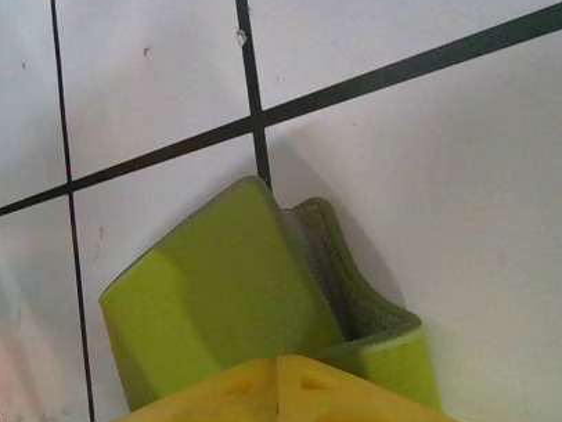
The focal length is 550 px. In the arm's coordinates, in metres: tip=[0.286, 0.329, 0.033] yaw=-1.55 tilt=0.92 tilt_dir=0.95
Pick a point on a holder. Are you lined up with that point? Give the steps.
Holder: pixel (223, 292)
Spot straight below the gripper: (356, 362)
Offset right in the image ~ -0.019 m
Offset up in the image ~ 0.013 m
Image right, in the arm's axes = (cos(yaw), sin(yaw)) = (cos(-1.55), sin(-1.55)) = (0.021, -1.000)
Image up, in the arm's axes = (-sin(yaw), cos(yaw)) = (1.000, 0.021)
Move = offset right * image right + offset up * image up = -0.019 * (0.021, -1.000) + 0.013 * (1.000, 0.021) = (0.013, 0.019) m
Target = tip + move = (0.286, 0.329) + (0.013, 0.019) = (0.299, 0.348) m
Length of the move = sqrt(0.013**2 + 0.019**2) = 0.023 m
Lined up (within 0.02 m)? 0.023 >= 0.02, so no
